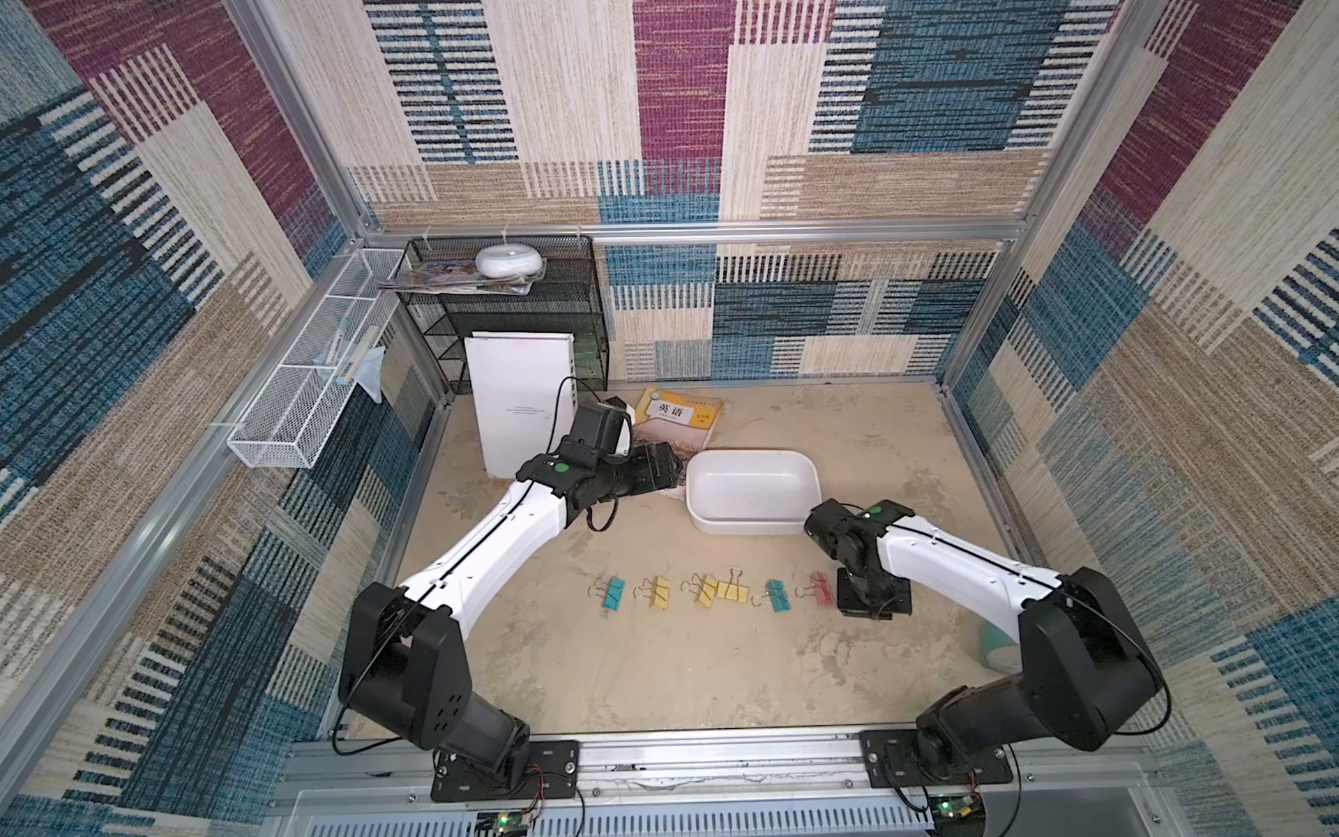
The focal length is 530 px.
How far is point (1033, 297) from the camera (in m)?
0.975
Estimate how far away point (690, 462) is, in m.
1.009
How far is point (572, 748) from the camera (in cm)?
76.1
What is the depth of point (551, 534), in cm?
58.0
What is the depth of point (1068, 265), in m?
0.885
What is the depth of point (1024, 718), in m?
0.516
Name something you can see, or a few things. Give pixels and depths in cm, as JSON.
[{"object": "white round device", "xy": [505, 261], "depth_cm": 87.5}, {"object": "magazine on shelf top", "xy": [462, 276], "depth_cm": 92.0}, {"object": "black wire mesh shelf", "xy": [565, 300], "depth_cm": 110.0}]
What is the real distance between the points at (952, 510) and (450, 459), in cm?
101.6
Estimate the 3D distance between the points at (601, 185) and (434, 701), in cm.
80.2
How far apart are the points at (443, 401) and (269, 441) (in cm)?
55.6
